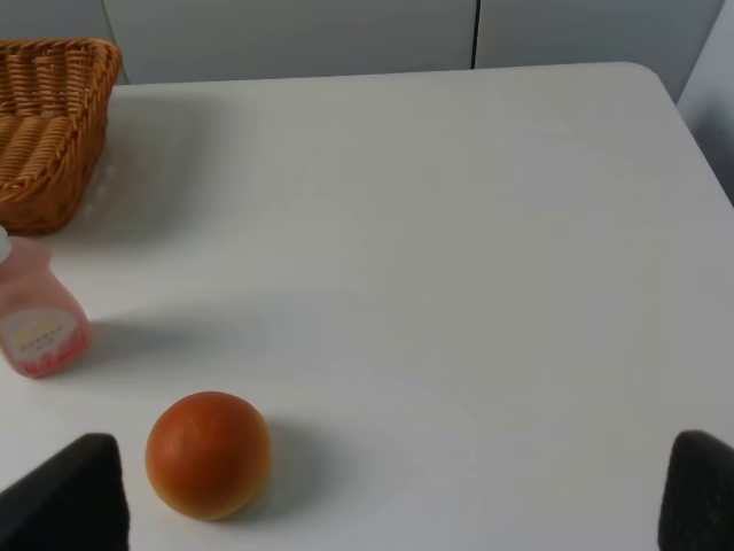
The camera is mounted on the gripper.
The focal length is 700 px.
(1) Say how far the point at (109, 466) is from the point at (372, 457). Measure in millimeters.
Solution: Approx. 280 millimeters.
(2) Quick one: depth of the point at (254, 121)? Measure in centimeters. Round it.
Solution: Approx. 59 centimeters.
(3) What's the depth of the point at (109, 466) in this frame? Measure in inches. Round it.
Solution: Approx. 5 inches.
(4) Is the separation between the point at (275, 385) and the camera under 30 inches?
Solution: Yes.
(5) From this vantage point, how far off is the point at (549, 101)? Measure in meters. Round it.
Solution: Approx. 0.61 meters.
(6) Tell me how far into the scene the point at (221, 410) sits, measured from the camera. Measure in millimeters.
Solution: Approx. 343 millimeters.
